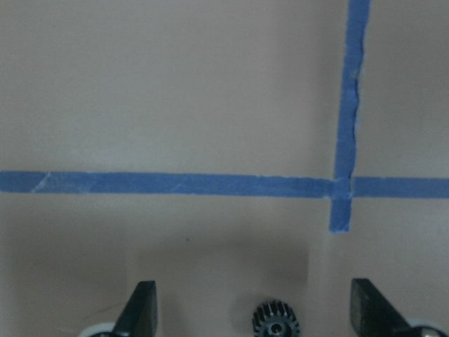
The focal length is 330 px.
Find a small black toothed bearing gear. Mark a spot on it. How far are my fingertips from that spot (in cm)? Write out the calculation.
Where the fingertips would meet: pixel (251, 286), depth ≈ 16.0 cm
Small black toothed bearing gear: pixel (275, 319), depth ≈ 15.3 cm
Forward = object depth - fingertip depth = 15.3 - 16.0 = -0.7 cm
Right of the fingertips ≈ 1.1 cm
Down from the fingertips ≈ 1.3 cm
Distance = √(forward² + right² + down²) = √((-0.7)² + 1.1² + 1.3²) = 1.8 cm
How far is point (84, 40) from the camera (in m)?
0.142
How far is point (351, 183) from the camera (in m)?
0.155
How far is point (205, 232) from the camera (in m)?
0.155
